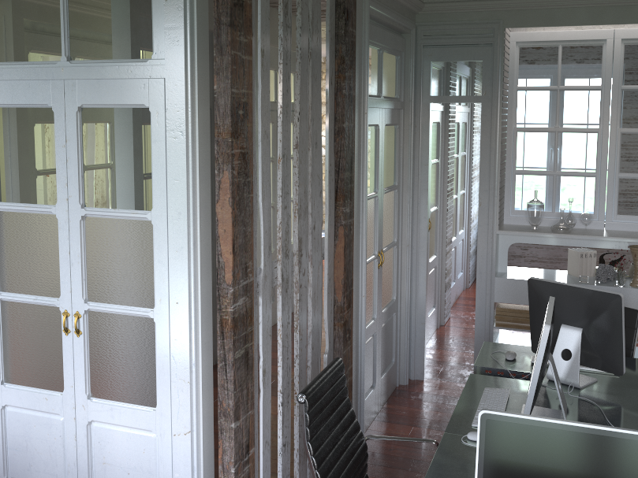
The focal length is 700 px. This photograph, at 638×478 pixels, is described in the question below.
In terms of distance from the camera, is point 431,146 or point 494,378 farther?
point 431,146

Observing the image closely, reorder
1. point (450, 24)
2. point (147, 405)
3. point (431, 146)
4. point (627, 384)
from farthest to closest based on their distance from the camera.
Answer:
point (431, 146)
point (450, 24)
point (627, 384)
point (147, 405)

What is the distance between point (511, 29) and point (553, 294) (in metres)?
2.52

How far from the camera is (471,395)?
330 centimetres

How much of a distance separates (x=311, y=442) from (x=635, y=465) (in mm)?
1152

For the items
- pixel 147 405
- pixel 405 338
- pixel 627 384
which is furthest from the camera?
pixel 405 338

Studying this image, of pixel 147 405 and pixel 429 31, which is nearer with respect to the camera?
pixel 147 405

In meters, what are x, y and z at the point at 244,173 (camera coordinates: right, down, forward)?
(-0.28, -0.25, 2.63)

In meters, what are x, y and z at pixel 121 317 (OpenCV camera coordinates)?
(-0.88, 0.35, 3.16)

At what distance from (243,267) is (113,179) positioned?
0.81 meters

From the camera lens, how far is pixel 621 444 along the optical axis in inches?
72.6

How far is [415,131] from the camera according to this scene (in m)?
5.16

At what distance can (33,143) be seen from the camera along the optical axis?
125 inches

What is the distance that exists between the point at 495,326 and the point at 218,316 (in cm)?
308

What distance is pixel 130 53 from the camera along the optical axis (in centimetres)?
293

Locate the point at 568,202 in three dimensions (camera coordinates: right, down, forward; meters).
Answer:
(1.88, -0.27, 5.21)

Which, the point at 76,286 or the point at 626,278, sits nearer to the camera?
the point at 76,286

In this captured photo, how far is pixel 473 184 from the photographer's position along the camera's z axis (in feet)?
26.9

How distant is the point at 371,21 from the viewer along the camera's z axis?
4229mm

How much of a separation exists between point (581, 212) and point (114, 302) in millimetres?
3552

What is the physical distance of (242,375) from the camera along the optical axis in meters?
2.73

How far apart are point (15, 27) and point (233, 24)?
126 centimetres

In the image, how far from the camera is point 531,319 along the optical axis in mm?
3618
